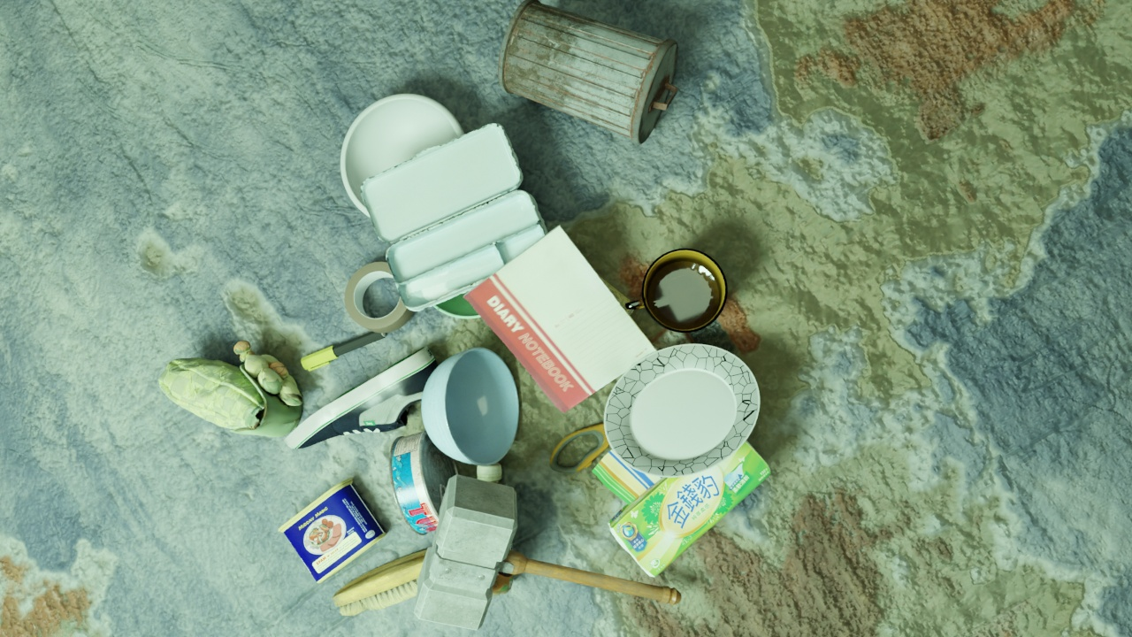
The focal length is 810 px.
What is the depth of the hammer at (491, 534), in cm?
98.4
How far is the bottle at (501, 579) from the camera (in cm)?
106.6
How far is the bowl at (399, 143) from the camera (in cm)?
109.5
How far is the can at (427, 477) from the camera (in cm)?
104.5
